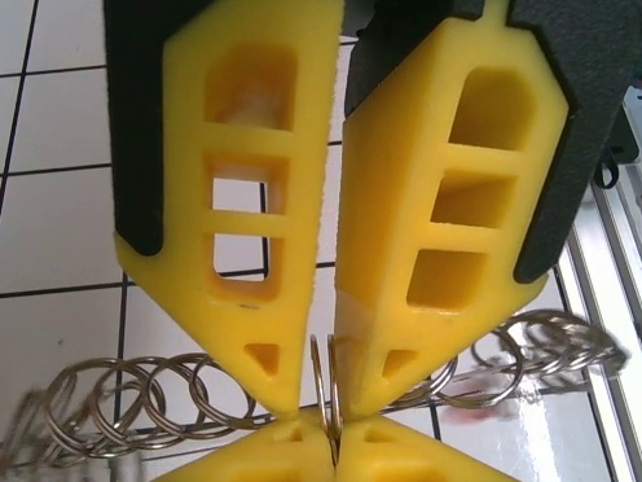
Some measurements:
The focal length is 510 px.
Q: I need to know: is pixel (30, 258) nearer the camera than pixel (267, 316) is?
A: No.
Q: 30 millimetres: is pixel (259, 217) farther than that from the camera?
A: Yes.
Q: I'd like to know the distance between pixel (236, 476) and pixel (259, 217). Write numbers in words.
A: Thirty-six millimetres.
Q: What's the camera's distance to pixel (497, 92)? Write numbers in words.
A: Seventy millimetres.
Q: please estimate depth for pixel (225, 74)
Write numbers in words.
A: Sixty-five millimetres.
